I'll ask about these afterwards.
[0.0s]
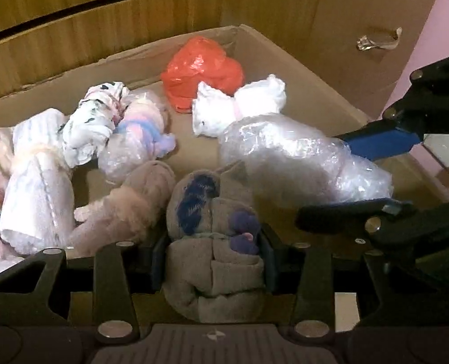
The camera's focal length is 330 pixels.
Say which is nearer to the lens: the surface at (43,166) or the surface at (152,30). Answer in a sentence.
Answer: The surface at (43,166) is in front.
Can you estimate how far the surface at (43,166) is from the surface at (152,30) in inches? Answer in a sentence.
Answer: I'd say 4.0 inches.
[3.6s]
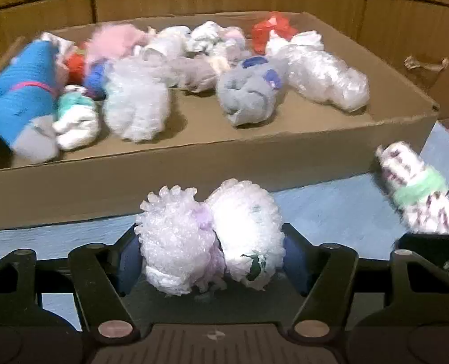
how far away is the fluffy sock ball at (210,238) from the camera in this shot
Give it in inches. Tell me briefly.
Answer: Depth: 4.8 inches.
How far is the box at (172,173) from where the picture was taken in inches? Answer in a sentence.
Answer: I'd say 6.8 inches.
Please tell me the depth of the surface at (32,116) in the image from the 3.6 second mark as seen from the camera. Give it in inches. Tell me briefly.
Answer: 7.5 inches or so.
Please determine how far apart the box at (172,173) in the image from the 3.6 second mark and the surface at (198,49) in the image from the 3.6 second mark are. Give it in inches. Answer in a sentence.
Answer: I get 6.5 inches.
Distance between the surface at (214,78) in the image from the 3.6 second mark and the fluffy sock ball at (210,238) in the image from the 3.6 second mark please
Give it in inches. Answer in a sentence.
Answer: I'd say 6.7 inches.
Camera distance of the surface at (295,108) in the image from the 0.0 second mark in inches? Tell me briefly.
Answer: Estimated at 7.7 inches.
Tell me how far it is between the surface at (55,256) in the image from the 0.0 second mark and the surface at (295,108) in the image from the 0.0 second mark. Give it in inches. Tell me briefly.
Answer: Around 6.1 inches.
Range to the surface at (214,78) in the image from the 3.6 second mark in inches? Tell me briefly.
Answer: Roughly 10.2 inches from the viewpoint.
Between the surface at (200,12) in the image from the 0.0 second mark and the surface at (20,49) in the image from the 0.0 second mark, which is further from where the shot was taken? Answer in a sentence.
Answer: That would be the surface at (200,12) in the image from the 0.0 second mark.
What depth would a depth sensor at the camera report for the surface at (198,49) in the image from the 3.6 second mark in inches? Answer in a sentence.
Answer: I'd estimate 11.5 inches.
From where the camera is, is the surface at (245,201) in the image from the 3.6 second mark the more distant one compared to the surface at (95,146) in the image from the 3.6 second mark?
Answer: Nope.
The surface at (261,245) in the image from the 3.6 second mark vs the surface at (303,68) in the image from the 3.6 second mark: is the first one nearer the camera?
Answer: Yep.
